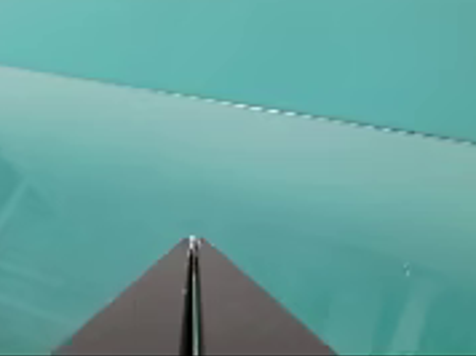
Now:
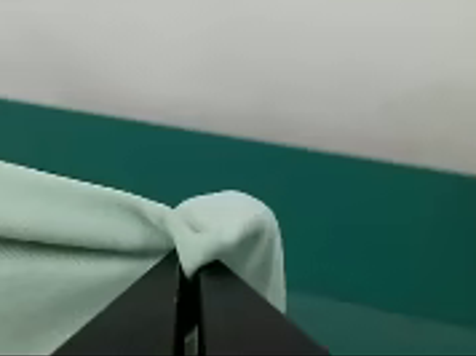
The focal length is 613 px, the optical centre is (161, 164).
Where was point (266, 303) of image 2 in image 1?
on the gripper
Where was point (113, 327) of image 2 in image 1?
on the gripper
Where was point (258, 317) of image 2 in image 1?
on the gripper
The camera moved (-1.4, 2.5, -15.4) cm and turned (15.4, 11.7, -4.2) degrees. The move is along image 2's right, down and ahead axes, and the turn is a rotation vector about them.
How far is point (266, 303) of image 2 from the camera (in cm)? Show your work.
In image 1: it moves with the camera, so can't triangulate
Depth: about 12.9 cm
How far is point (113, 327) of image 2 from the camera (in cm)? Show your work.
In image 1: it moves with the camera, so can't triangulate
Depth: about 11.4 cm
